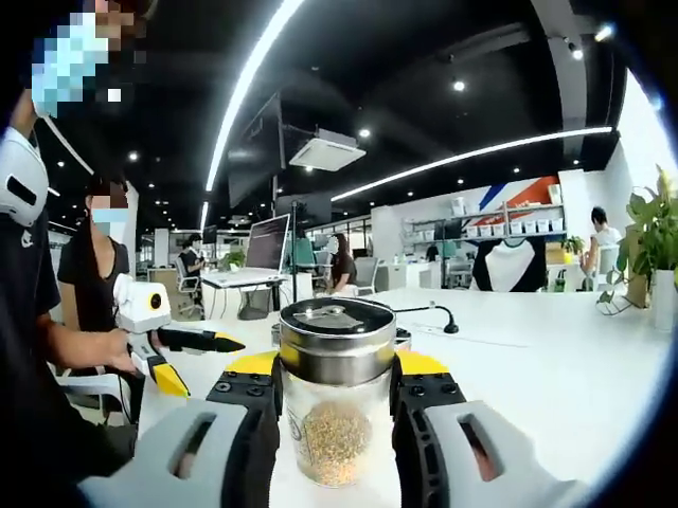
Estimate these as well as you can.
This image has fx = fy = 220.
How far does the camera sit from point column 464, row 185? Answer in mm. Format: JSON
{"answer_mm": 4642}
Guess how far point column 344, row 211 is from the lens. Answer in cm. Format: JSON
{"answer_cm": 594.1}
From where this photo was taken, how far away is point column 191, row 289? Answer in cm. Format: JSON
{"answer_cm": 312.5}
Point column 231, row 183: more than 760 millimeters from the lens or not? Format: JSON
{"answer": true}
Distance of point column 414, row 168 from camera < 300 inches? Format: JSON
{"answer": true}
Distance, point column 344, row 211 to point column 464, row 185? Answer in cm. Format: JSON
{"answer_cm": 321.7}
